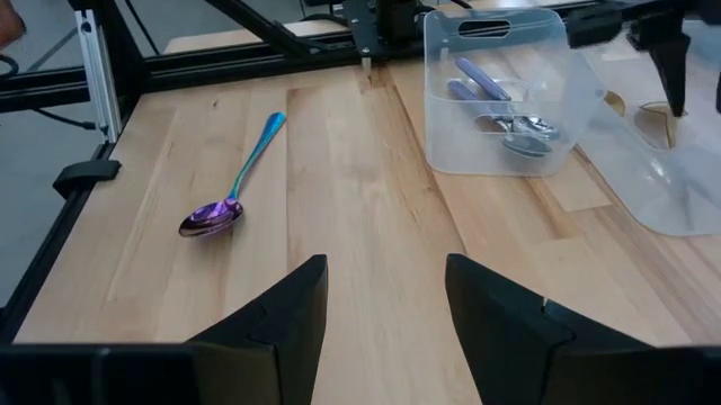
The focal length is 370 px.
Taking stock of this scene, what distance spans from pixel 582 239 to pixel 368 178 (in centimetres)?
18.6

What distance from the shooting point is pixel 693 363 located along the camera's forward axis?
0.038 meters

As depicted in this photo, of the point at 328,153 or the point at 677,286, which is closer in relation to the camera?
the point at 677,286

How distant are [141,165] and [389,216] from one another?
0.272m

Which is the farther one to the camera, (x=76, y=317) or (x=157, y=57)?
(x=157, y=57)

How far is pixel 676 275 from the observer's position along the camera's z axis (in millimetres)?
259

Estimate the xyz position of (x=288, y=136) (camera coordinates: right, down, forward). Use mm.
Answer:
(-75, -75, 403)

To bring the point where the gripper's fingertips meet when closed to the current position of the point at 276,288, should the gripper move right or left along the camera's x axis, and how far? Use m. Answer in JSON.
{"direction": "left", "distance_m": 0.028}

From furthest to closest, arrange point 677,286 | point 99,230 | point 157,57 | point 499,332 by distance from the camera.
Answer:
point 157,57, point 99,230, point 677,286, point 499,332

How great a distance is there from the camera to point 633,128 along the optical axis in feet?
1.212

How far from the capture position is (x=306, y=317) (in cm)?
7.5

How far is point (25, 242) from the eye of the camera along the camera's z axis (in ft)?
1.073

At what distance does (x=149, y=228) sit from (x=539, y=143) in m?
0.350

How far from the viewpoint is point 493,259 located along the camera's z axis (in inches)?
10.94

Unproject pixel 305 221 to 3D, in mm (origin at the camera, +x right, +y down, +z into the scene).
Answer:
(-44, 14, 317)

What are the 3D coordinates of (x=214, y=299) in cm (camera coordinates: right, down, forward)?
(-10.6, 7.1, 27.0)

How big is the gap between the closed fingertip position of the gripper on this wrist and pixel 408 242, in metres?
0.188

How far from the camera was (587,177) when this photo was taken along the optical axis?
33.0 centimetres

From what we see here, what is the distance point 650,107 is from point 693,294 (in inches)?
9.12

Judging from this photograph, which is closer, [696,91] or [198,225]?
[198,225]

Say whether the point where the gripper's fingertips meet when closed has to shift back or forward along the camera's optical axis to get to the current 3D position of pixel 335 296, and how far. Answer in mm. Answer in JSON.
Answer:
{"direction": "forward", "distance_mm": 157}

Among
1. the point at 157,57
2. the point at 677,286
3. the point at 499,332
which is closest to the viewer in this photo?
the point at 499,332

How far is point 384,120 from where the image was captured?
16.18 inches

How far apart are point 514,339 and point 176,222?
0.321 meters

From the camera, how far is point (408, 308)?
0.255m

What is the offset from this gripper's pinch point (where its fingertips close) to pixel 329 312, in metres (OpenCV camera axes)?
(-0.030, 0.058, 0.148)

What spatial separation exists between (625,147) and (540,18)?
17.0 centimetres
